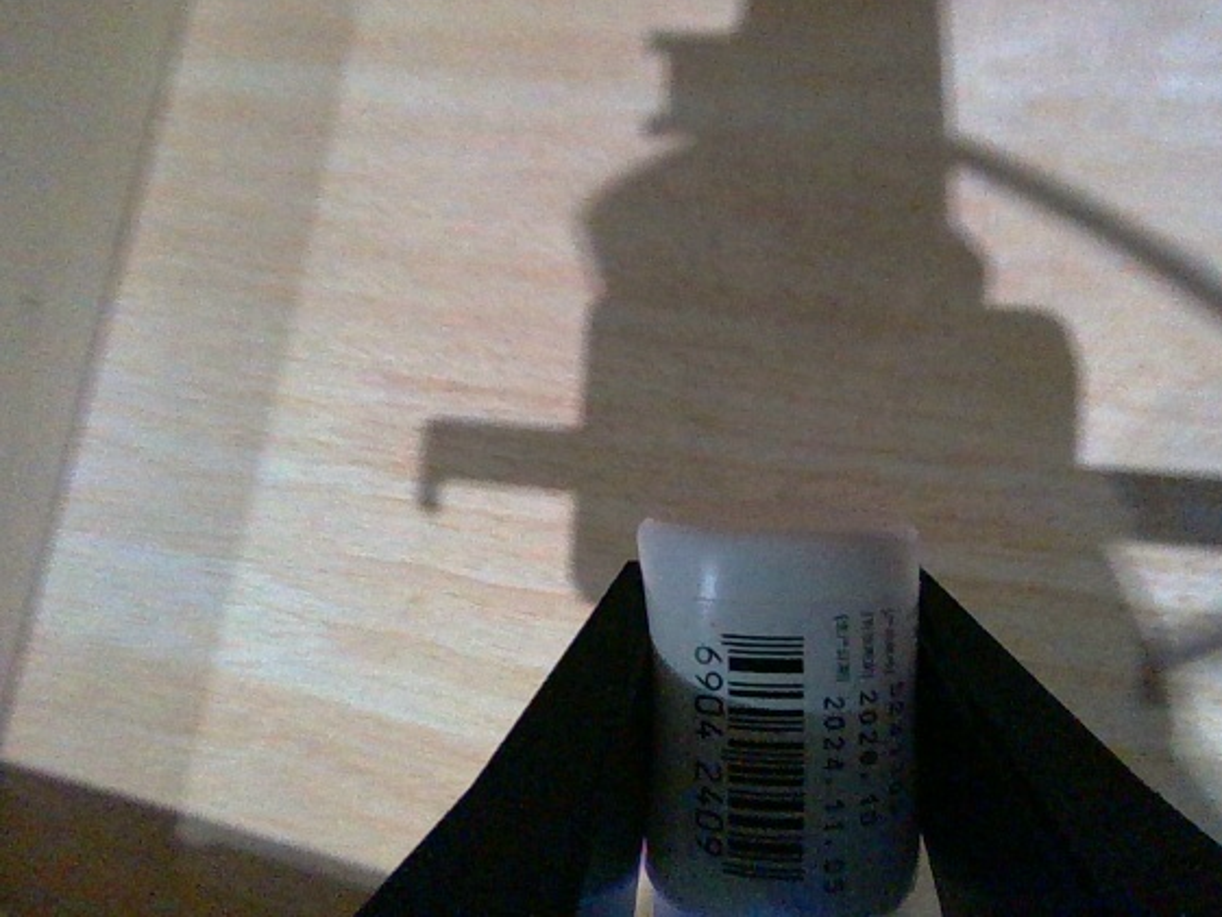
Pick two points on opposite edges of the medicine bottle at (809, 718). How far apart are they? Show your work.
Physical size ≈ 2.5 cm
Opposite edges: (654, 718), (913, 718)
Size in pixels = 913 − 654 = 259 px
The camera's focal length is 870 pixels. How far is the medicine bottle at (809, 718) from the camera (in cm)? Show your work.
Distance from the camera = focal length × physical size ÷ size in pixels = 870 × 2.5 ÷ 259 = 8.4 cm
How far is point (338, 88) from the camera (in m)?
0.227
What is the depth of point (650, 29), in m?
0.210
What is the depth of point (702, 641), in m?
0.081
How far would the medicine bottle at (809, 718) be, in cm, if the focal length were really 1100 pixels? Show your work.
Distance from the camera = focal length × physical size ÷ size in pixels = 1100 × 2.5 ÷ 259 = 10.6 cm
